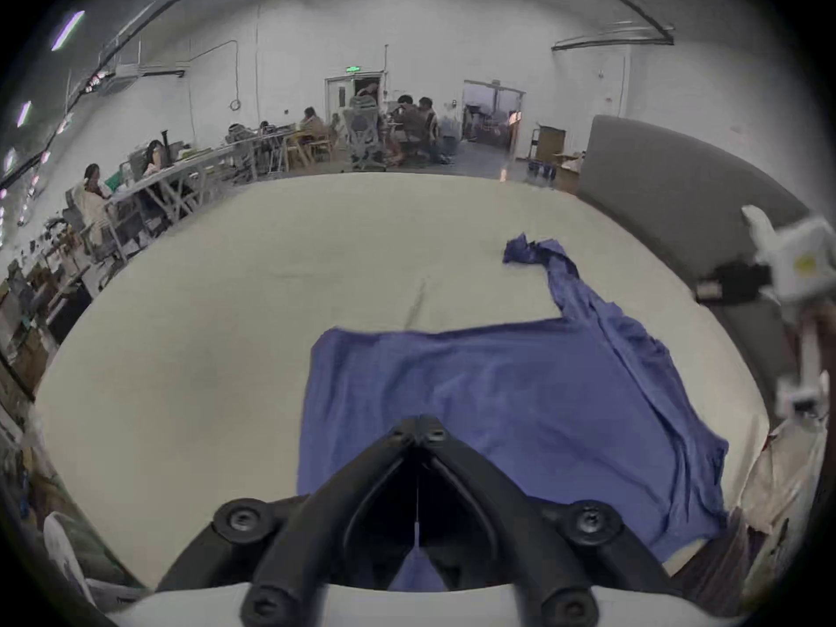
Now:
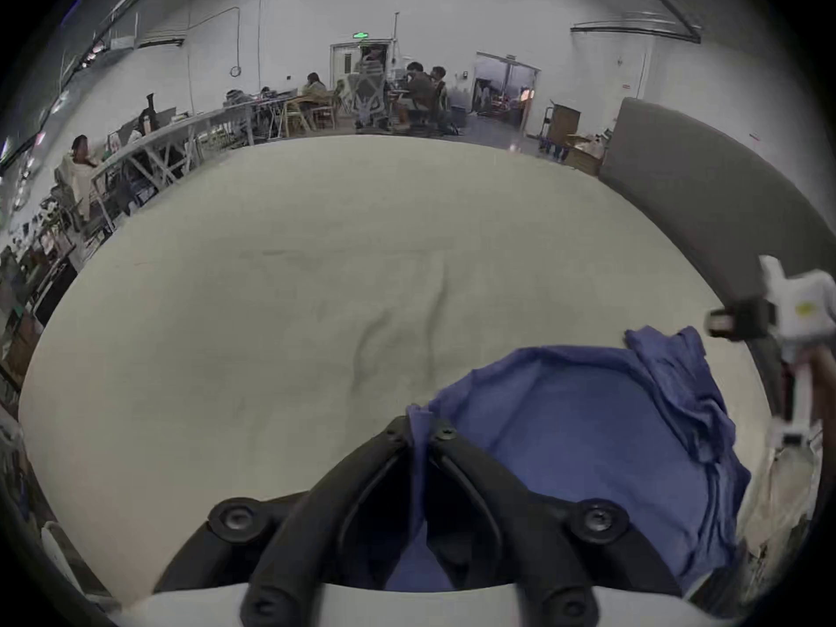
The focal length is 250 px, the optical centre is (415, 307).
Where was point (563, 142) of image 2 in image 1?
[551, 162]
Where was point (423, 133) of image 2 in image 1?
[416, 163]
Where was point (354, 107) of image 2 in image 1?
[350, 141]
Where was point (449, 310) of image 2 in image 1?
[424, 316]
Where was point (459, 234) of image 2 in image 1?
[435, 259]
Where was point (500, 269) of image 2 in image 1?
[467, 285]
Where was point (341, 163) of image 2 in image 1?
[340, 202]
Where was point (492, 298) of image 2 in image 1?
[458, 306]
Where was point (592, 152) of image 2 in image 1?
[577, 169]
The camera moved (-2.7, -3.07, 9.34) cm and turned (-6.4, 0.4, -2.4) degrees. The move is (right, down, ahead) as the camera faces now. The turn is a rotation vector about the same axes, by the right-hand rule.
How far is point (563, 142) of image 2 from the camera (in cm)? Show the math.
Match in image 1: (551, 162)
Lens distortion: too large to triangulate
Estimated depth ≈ 371.1 cm
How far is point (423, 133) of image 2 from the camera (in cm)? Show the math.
Match in image 1: (416, 163)
Lens distortion: too large to triangulate
Estimated depth ≈ 354.1 cm
